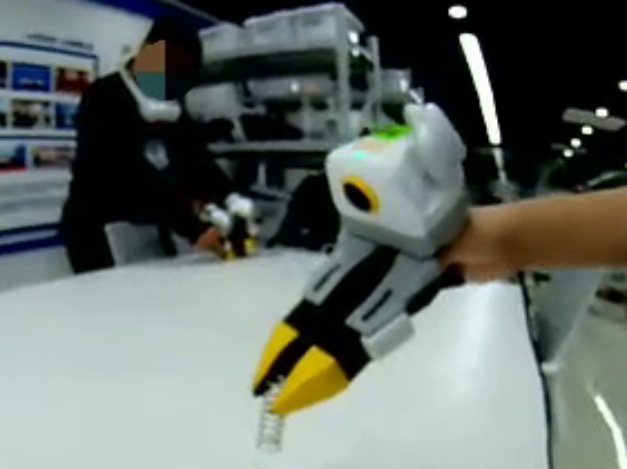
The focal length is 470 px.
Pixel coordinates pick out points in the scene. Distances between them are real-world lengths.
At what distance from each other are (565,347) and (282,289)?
69.8 cm

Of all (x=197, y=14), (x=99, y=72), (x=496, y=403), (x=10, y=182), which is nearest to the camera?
(x=496, y=403)

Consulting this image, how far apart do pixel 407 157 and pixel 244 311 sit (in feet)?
2.31

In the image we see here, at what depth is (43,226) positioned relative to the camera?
2.27 m

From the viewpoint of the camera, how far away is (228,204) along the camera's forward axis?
5.171 feet

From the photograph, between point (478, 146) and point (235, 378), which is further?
point (478, 146)

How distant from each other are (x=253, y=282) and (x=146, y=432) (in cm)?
79.7

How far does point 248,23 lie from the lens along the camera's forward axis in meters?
2.58

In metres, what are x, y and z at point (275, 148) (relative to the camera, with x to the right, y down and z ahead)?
(-0.177, -0.441, 2.407)

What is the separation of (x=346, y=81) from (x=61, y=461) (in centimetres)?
216.4

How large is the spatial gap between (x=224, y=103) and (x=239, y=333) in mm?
3065

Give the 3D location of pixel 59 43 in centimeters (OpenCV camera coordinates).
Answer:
(-133.4, -119.1, 230.4)

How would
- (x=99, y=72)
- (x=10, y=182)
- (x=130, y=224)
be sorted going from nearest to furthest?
(x=130, y=224), (x=10, y=182), (x=99, y=72)

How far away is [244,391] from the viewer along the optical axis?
1.781 feet

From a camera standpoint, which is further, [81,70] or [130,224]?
[81,70]

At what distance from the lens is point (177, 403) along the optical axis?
19.51 inches

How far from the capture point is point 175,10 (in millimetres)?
3198

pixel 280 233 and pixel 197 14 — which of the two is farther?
pixel 197 14

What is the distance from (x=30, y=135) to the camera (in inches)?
85.41

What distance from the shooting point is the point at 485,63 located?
4844 mm

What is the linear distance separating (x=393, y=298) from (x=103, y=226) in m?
1.34

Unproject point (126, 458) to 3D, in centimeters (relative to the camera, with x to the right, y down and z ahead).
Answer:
(-16.5, 20.1, 36.6)

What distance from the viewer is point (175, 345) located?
2.285ft
